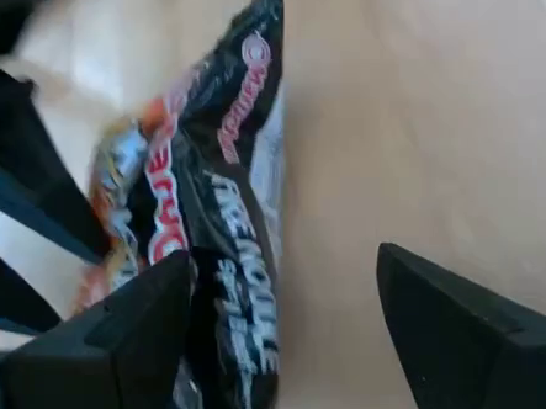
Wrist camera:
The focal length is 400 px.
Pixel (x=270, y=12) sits 120mm from the camera.
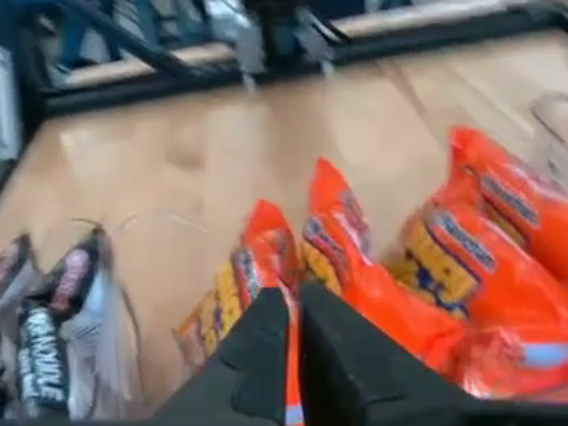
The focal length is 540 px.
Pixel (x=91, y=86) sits 777mm from the camera.
